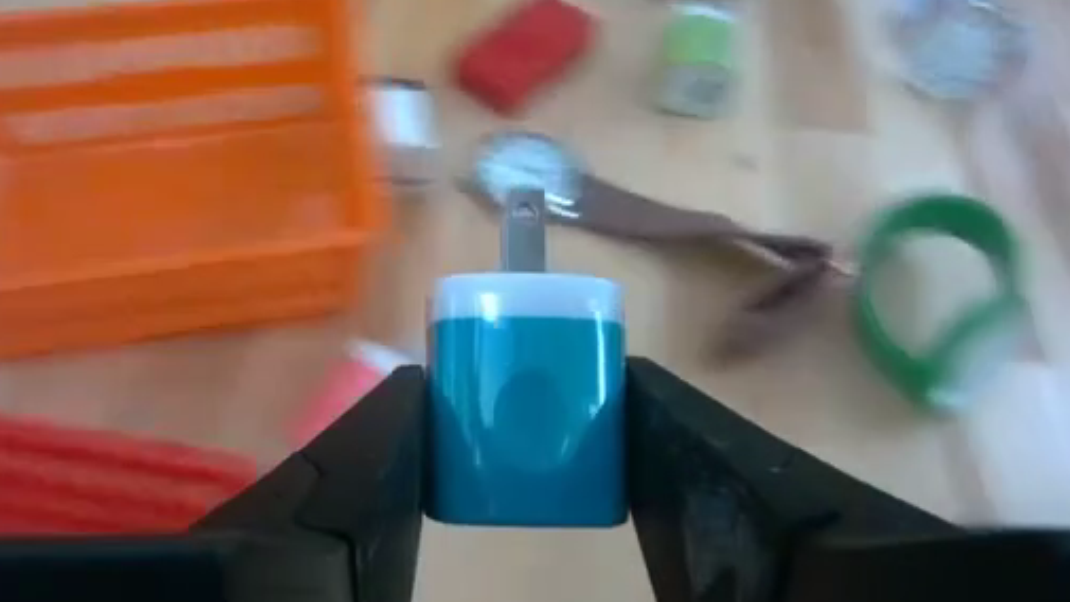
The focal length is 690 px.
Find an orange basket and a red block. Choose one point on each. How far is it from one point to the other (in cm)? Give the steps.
Orange basket: at (109, 185), depth ≈ 25.9 cm
Red block: at (528, 49), depth ≈ 28.8 cm
Offset across the image ≈ 17.3 cm
Depth offset = 28.8 - 25.9 = 2.9 cm
Total distance = √(offset across the image² + depth offset²) = √(17.3² + 2.9²) = 17.5 cm
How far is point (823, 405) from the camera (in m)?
0.224
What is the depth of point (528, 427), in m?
0.087
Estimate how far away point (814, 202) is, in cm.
26.9
